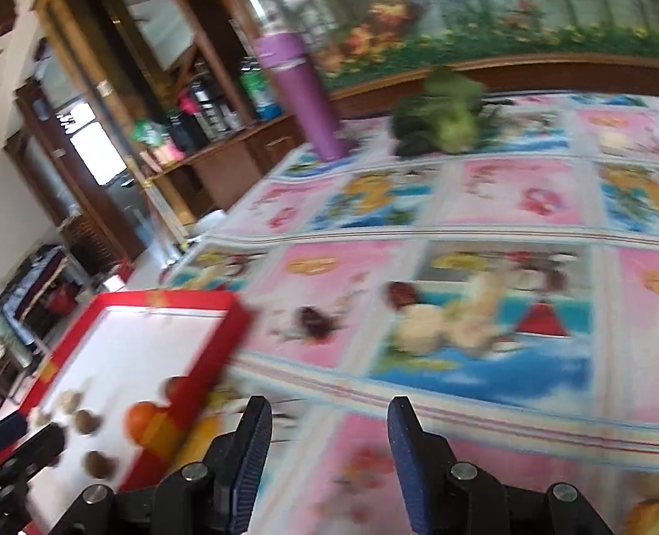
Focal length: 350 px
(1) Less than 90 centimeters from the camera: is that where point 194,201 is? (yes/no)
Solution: No.
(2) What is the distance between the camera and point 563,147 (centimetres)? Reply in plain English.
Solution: Seen from the camera, point 563,147 lies at a depth of 30.7 centimeters.
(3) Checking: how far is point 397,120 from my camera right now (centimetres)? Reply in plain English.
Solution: The camera depth at point 397,120 is 36.4 centimeters.
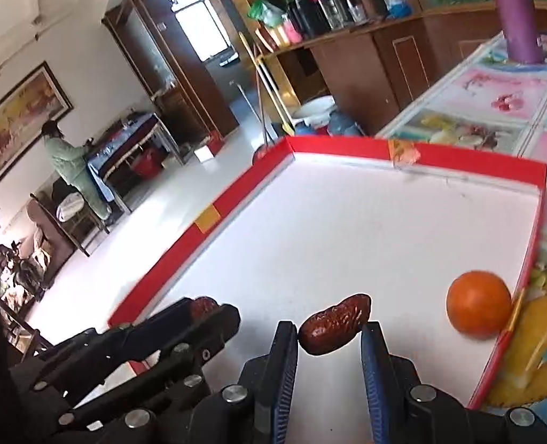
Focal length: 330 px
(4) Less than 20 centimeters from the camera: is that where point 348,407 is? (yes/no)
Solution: Yes.
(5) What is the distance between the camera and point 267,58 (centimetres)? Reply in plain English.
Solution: Seen from the camera, point 267,58 lies at a depth of 192.6 centimeters.
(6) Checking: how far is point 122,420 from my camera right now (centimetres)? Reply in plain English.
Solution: The camera depth at point 122,420 is 6.5 centimeters.
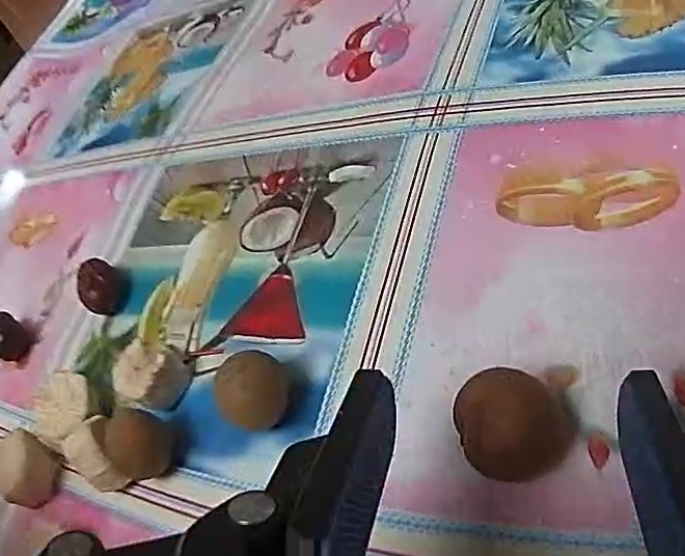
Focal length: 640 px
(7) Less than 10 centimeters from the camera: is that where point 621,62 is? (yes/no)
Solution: No.
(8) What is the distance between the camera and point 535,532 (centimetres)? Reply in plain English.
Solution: Seen from the camera, point 535,532 lies at a depth of 13.1 centimeters.
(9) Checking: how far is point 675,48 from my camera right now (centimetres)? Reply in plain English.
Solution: The camera depth at point 675,48 is 18.9 centimeters.
